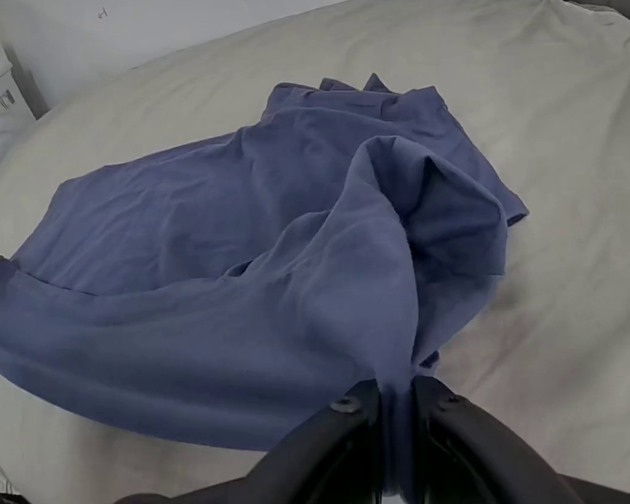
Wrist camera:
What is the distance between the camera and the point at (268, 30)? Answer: The z-distance from the camera to the point at (268, 30) is 776 millimetres.
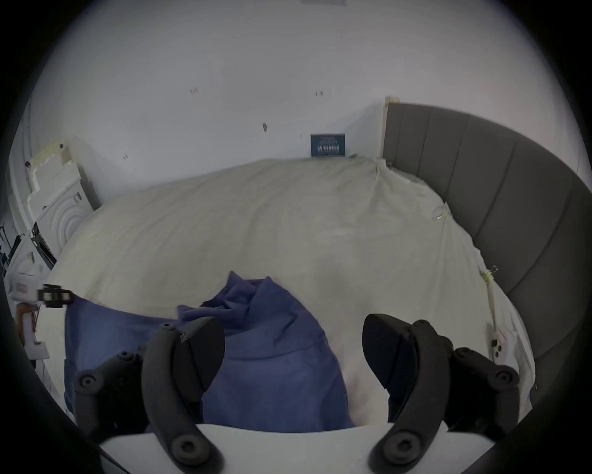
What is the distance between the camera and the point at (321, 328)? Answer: The z-distance from the camera to the point at (321, 328) is 208 millimetres.
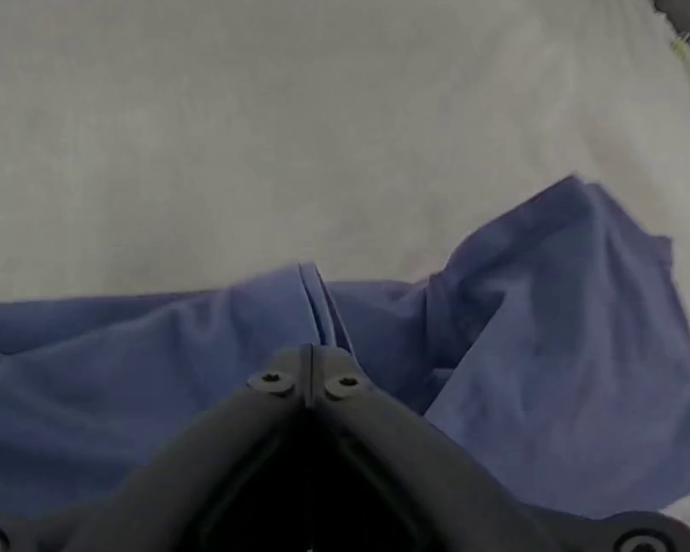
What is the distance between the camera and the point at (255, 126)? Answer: The z-distance from the camera to the point at (255, 126) is 256 millimetres.
